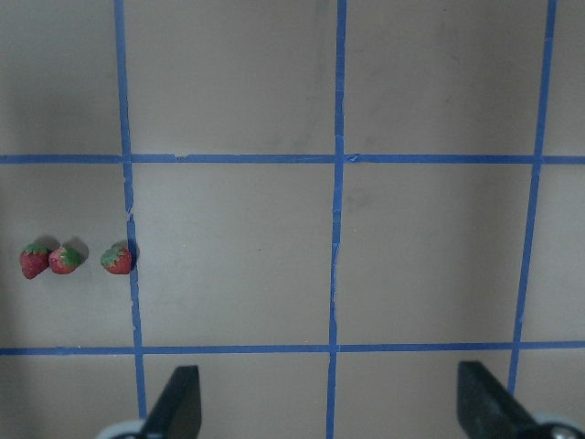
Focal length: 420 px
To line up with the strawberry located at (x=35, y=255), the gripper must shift left.
